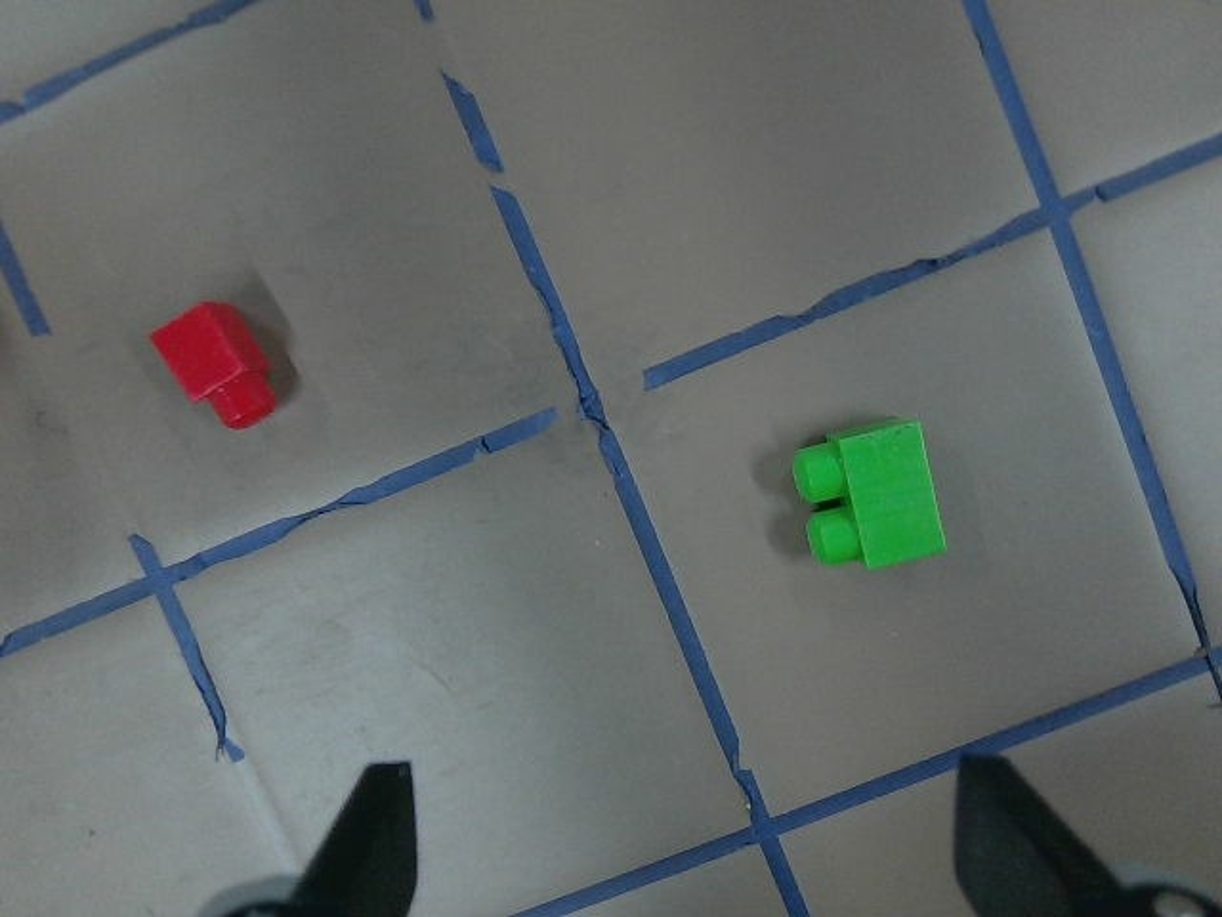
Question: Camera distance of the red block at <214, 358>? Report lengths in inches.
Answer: About 16.1 in.

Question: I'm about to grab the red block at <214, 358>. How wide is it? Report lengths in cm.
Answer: About 3.8 cm.

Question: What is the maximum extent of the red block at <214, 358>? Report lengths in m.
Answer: About 0.058 m.

